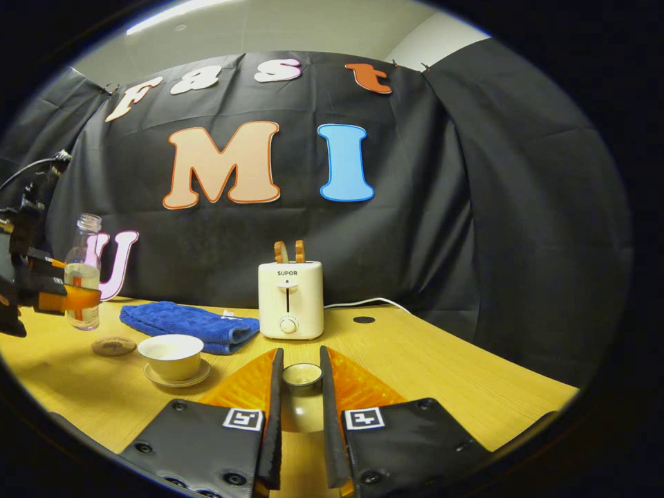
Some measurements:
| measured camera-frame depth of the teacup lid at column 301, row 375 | 10.8 cm |
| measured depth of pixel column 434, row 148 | 64.6 cm |
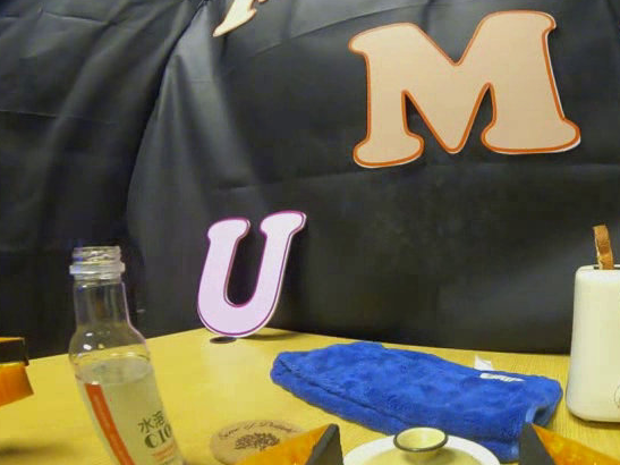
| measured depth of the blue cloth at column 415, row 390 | 33.9 cm |
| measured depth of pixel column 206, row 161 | 90.7 cm |
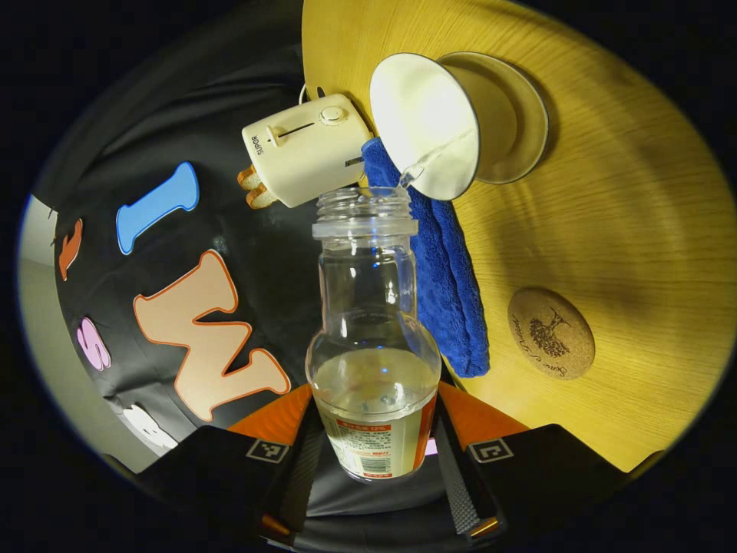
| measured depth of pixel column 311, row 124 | 21.7 cm |
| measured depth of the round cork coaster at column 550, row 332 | 15.2 cm |
